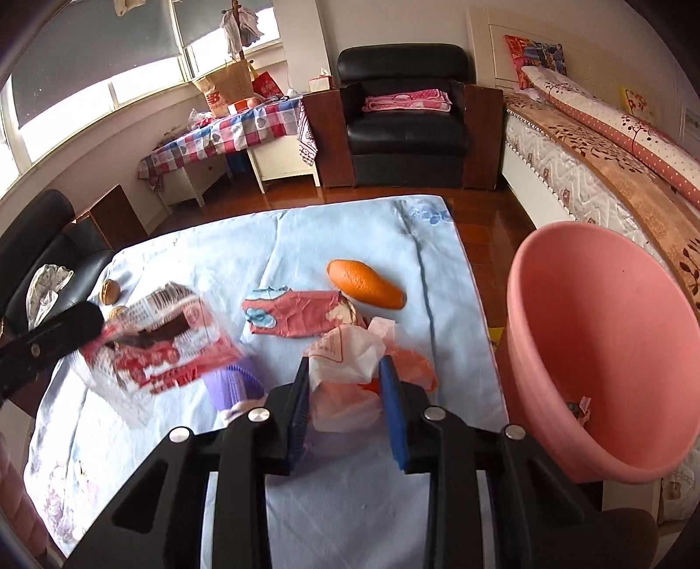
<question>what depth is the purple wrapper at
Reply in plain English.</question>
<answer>Looking through the camera, the purple wrapper is about 0.146 meters away.</answer>
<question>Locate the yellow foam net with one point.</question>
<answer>This photo doesn't show any yellow foam net.</answer>
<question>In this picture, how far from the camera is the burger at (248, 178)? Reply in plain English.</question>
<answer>I can't tell, because I don't see any burger.</answer>
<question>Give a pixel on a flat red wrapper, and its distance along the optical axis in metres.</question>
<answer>(297, 315), 0.181 meters</answer>
